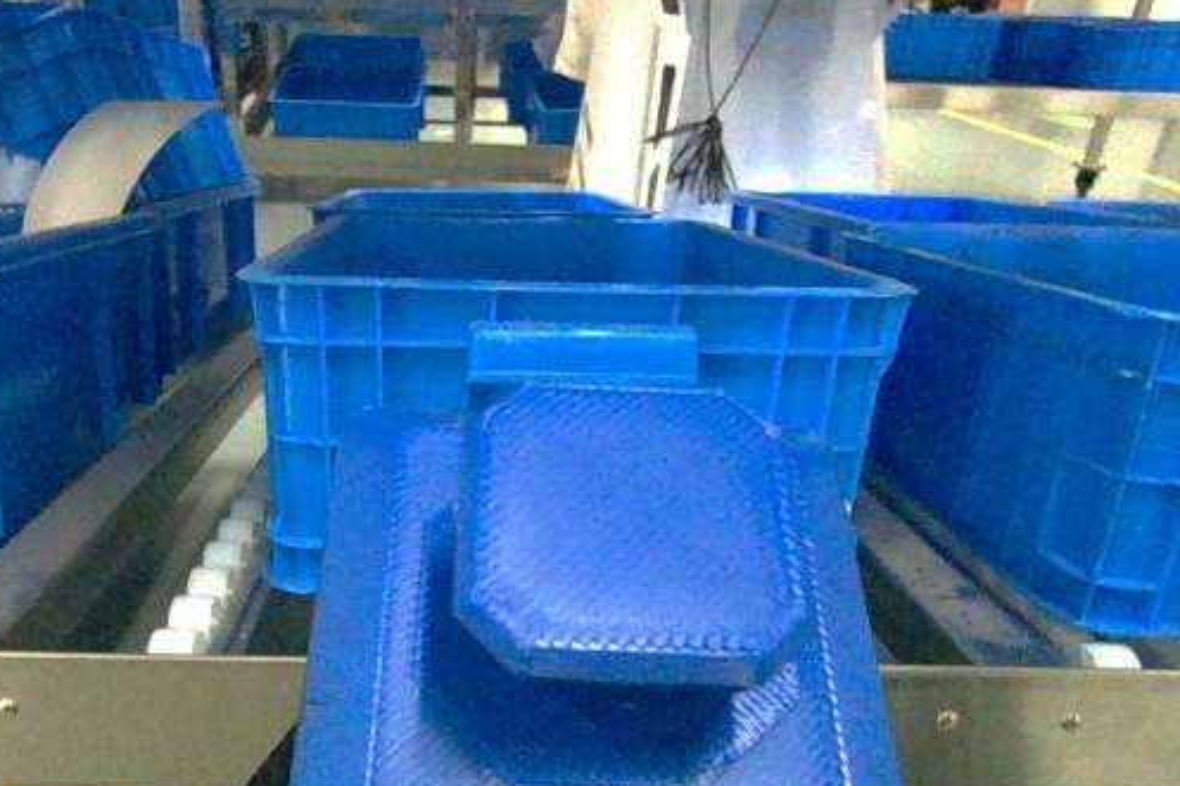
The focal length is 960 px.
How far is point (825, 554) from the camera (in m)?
0.07
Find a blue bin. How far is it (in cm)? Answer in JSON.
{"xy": [371, 307], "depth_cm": 42.5}
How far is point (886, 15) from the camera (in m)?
1.36
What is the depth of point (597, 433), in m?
0.07
